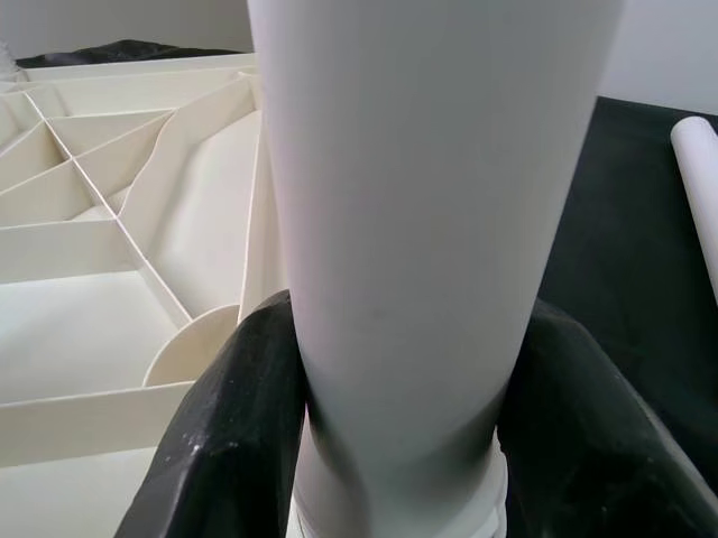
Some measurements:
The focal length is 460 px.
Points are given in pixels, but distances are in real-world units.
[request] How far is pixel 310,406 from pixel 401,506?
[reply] 2.3 cm
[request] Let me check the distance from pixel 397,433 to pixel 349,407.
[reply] 0.8 cm
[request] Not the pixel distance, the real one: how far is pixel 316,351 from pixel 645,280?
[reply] 29.7 cm
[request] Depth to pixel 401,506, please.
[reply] 7.6 cm
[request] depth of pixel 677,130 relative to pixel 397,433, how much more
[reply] 34.4 cm
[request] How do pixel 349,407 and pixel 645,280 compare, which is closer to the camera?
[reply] Pixel 349,407
